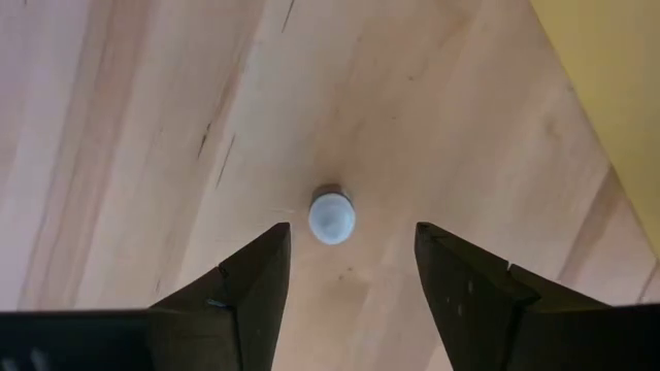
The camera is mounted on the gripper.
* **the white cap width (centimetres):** 1.7
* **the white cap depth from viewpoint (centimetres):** 12.2
